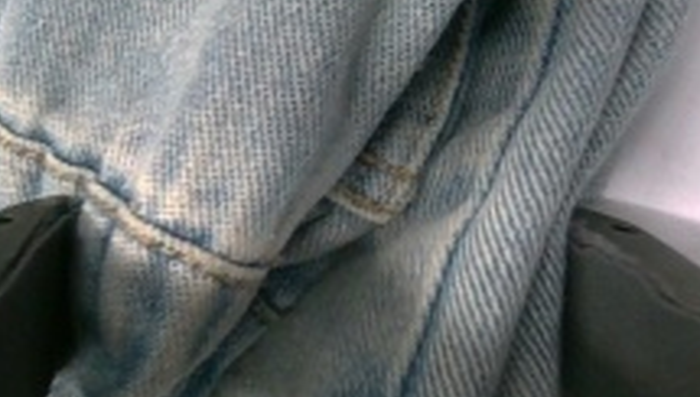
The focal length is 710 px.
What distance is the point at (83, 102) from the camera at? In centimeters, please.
about 8.8 centimeters
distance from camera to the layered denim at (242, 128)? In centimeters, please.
about 9.3 centimeters
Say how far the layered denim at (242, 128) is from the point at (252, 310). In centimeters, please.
about 2.4 centimeters
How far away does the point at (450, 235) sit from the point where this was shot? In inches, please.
about 3.4 inches
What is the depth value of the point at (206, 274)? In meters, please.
about 0.079 meters
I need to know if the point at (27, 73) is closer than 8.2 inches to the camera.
yes
